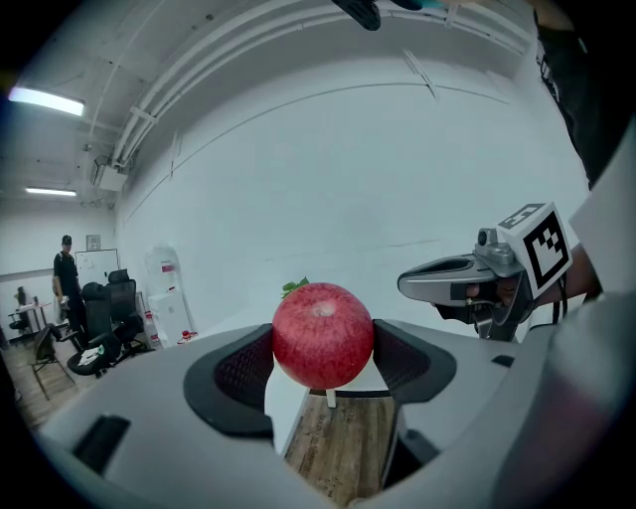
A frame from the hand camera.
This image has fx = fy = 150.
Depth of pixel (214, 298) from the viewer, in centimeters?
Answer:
It's roughly 106.8 centimeters from the lens.
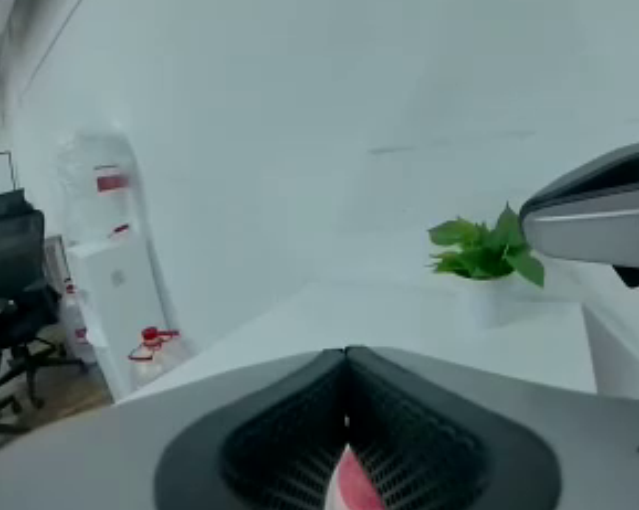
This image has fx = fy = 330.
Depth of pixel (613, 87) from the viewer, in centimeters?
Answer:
It's roughly 38.9 centimeters from the lens.
